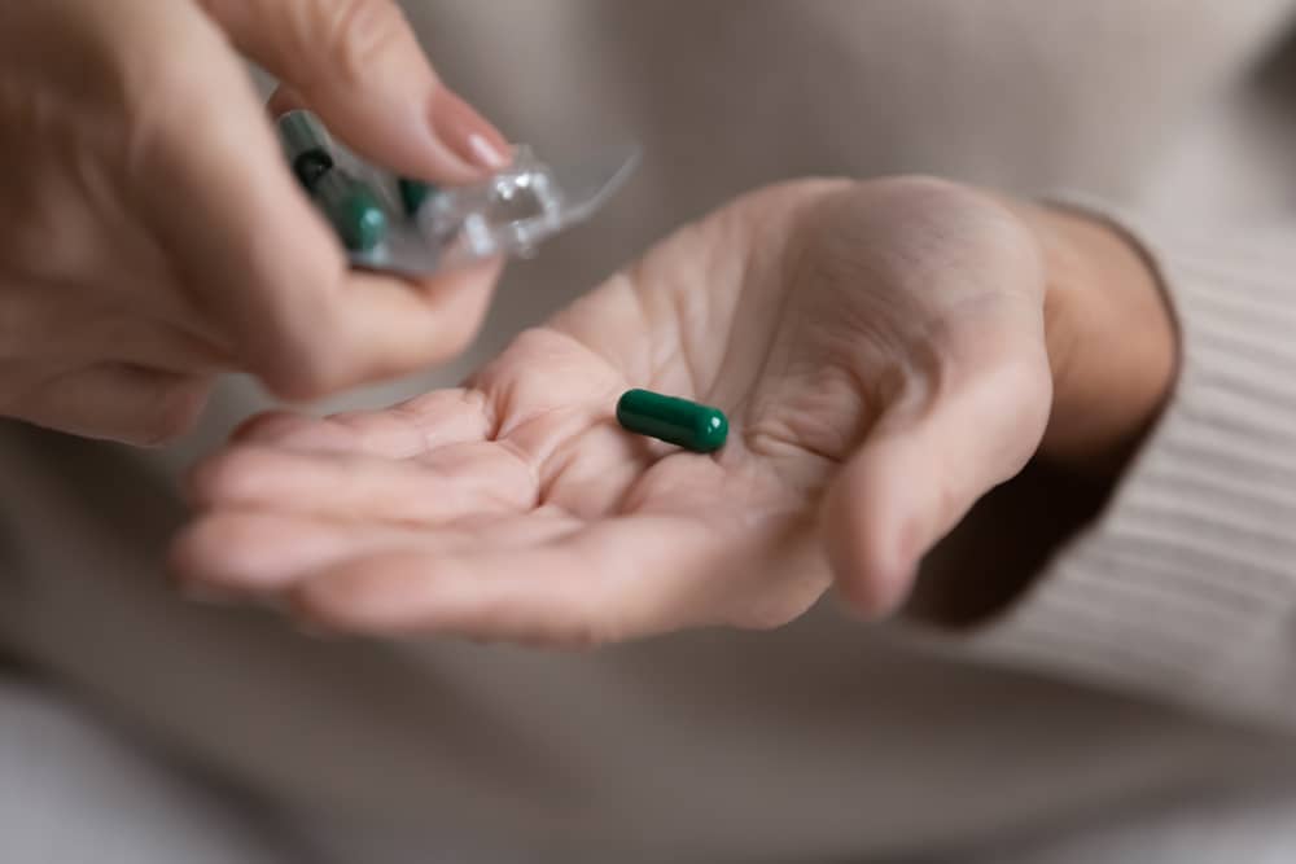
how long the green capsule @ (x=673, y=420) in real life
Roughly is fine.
2 centimetres.
